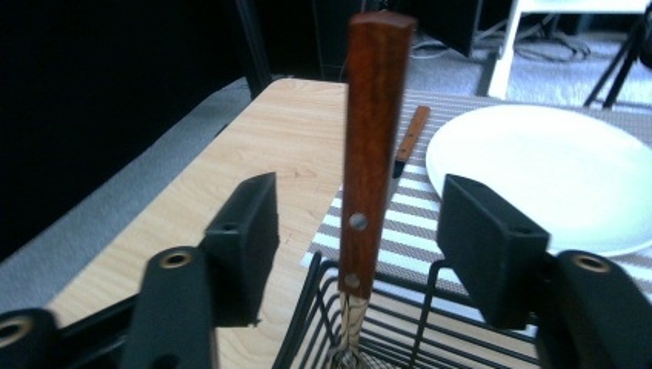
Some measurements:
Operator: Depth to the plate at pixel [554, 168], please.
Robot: About 32.4 centimetres.
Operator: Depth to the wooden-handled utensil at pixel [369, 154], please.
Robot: About 9.9 centimetres.
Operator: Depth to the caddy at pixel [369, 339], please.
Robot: About 23.7 centimetres.
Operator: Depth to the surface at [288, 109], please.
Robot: About 47.5 centimetres.
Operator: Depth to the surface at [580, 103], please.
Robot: About 136.9 centimetres.
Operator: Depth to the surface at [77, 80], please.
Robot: About 94.5 centimetres.
